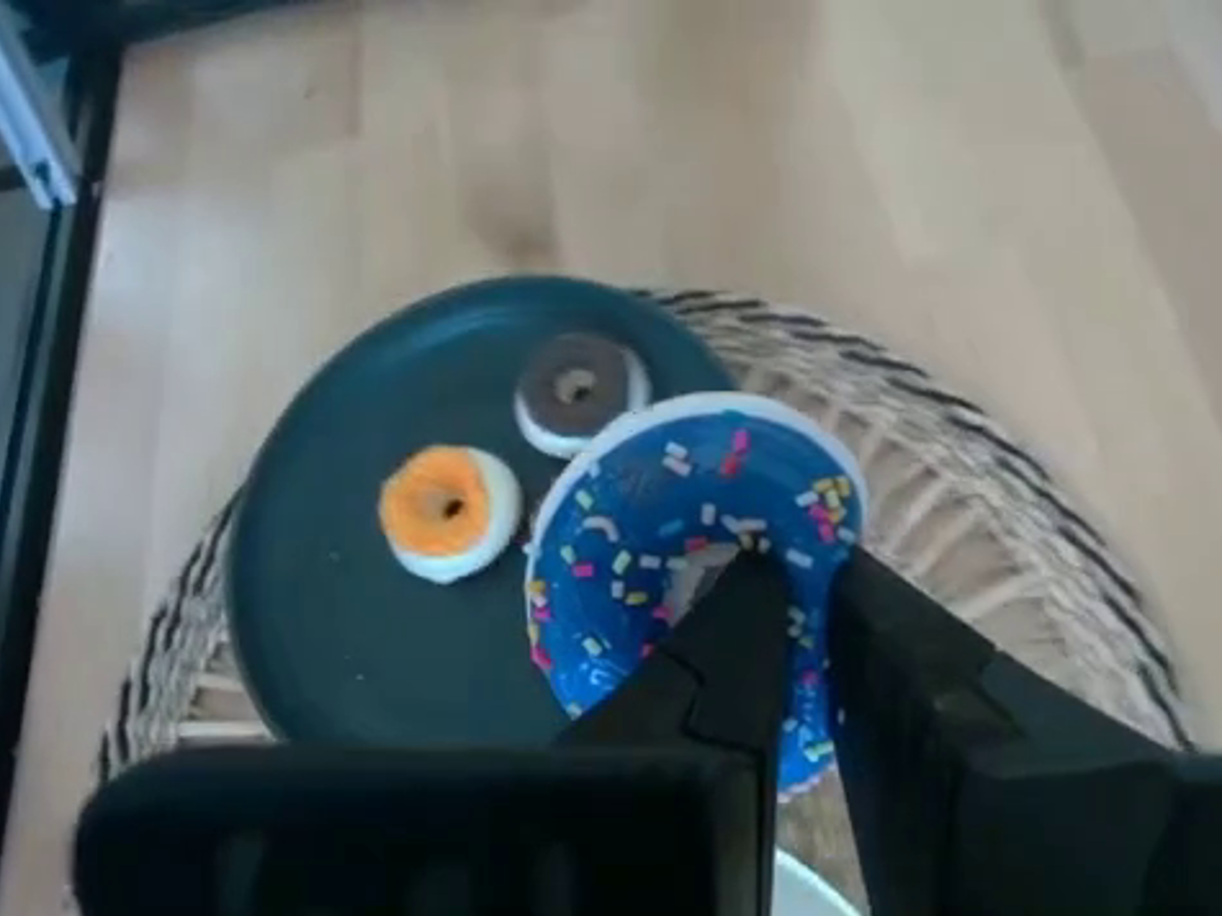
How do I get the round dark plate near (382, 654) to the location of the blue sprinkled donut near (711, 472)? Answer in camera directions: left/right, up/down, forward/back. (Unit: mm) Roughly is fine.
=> right by 119 millimeters, up by 68 millimeters, back by 196 millimeters
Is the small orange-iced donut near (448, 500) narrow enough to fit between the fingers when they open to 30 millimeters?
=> no
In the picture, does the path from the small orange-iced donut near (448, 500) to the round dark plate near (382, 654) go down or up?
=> down
